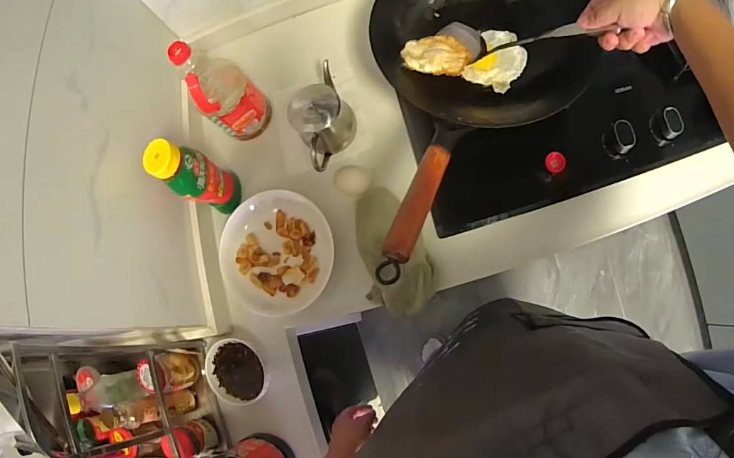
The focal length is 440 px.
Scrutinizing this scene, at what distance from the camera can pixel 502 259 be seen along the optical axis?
650mm

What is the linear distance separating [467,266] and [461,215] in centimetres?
34.2

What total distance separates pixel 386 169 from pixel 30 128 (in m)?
0.541

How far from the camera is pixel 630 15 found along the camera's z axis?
0.345 metres

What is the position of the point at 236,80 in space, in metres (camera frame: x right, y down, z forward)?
(-0.218, -0.236, 0.663)

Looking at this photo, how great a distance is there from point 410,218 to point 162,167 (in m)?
0.355

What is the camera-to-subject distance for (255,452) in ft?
2.001

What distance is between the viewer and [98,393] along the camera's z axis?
0.642 m

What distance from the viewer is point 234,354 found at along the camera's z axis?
697 mm

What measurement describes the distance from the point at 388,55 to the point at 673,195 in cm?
55.3

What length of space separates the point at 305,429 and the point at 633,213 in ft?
2.187

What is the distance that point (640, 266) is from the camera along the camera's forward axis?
1315 millimetres

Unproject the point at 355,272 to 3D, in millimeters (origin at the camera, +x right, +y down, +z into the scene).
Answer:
(-18, 70, 702)

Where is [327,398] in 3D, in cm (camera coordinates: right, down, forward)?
(-14.2, 58.3, 142.1)

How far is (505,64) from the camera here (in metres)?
0.631

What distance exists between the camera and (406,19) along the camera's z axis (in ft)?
2.073

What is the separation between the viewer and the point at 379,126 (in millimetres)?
737
